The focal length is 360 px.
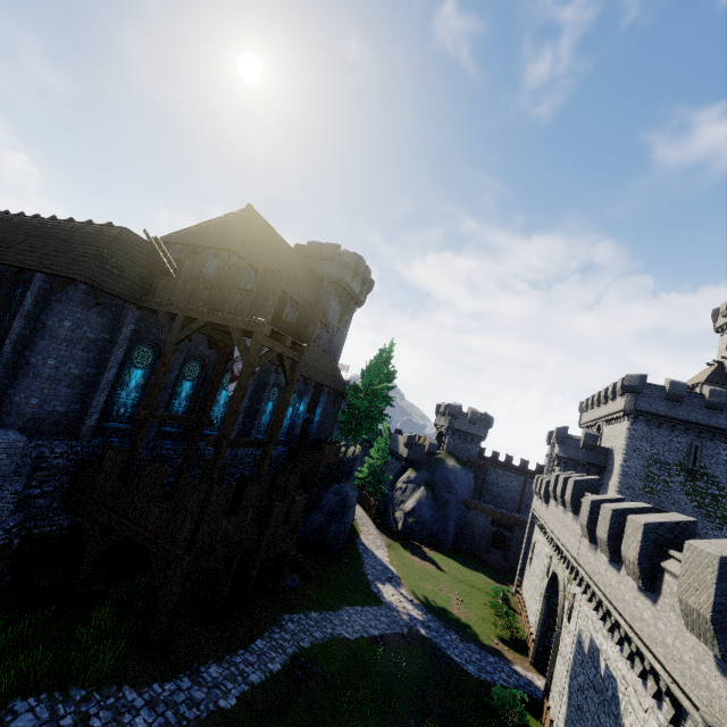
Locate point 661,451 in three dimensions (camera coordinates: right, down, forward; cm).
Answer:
(2799, 826, 3412)

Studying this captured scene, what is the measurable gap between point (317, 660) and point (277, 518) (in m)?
5.89

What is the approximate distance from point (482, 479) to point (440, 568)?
18959 millimetres

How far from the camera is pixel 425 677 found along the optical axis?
1866 cm

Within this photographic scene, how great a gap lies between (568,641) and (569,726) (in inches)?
131

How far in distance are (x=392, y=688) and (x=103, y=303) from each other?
2096 centimetres

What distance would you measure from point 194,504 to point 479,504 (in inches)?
1597

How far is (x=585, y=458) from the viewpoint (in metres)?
39.7

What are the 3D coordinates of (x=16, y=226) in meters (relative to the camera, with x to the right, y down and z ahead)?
(-17.20, -6.78, 18.02)

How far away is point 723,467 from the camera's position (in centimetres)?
3247

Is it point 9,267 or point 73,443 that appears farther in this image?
point 9,267

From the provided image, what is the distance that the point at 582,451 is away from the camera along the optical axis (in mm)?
40125

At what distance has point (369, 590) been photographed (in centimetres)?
2714

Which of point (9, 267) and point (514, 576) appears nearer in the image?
point (9, 267)

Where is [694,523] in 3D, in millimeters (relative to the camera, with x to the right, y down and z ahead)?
(9330, 4497, 10242)

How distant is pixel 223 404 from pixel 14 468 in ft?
34.8

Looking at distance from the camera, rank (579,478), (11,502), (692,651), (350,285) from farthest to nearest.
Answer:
(350,285)
(579,478)
(11,502)
(692,651)

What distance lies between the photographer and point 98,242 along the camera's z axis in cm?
1535

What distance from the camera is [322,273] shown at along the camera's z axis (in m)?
38.7

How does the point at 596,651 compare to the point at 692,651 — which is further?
the point at 596,651

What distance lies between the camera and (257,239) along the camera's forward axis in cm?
2761

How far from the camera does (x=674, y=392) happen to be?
3412cm

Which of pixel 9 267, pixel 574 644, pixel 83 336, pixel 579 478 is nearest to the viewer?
pixel 83 336
